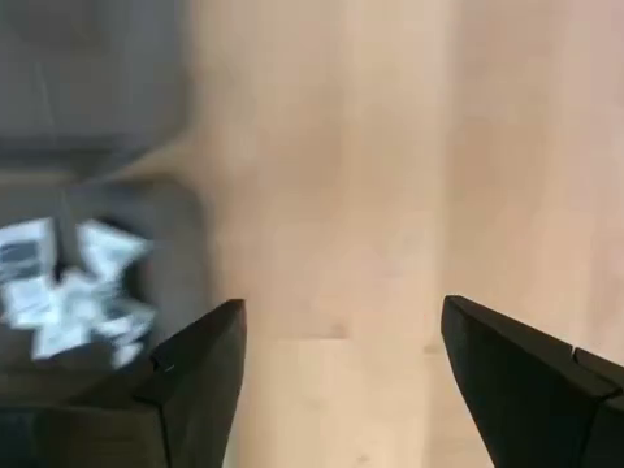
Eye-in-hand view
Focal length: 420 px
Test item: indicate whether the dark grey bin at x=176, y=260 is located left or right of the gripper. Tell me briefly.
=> Left, no doubt.
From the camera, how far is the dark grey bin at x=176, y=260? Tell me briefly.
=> The depth is 0.224 m.
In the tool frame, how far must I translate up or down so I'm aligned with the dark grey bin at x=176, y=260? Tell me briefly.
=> You'd move 0.032 m down.
